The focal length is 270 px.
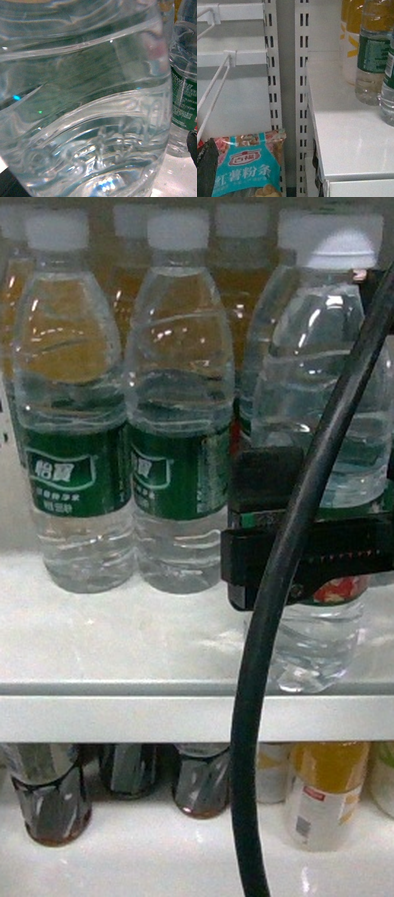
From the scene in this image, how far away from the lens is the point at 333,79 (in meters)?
0.522

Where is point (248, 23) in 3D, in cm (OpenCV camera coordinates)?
(-9.7, -15.5, 54.7)

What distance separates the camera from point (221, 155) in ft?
2.151

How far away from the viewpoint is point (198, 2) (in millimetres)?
512

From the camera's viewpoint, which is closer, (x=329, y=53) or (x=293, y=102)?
(x=329, y=53)

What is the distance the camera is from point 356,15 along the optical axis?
17.21 inches

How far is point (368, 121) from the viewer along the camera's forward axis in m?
0.403

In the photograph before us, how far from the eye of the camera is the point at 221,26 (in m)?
0.543

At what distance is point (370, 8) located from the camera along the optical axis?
1.224 feet

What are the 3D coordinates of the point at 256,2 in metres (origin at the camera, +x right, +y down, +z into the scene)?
(-0.079, -0.195, 0.534)

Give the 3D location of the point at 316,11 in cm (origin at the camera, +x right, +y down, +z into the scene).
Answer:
(4.4, -18.1, 54.8)

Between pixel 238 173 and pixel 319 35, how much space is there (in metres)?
0.348

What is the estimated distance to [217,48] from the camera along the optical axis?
0.565 metres

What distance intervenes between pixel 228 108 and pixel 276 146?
151mm

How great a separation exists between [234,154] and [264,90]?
17.0 cm

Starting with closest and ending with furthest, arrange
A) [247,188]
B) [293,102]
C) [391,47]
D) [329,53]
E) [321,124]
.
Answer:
1. [391,47]
2. [321,124]
3. [247,188]
4. [329,53]
5. [293,102]

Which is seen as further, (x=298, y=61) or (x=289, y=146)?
(x=289, y=146)

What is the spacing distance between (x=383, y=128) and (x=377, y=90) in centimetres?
6.8

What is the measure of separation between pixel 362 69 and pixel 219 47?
1.025ft

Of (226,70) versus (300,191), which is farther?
(300,191)

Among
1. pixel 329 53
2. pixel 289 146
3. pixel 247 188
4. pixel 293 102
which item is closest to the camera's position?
pixel 247 188

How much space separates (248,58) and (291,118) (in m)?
0.217

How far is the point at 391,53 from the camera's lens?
345mm
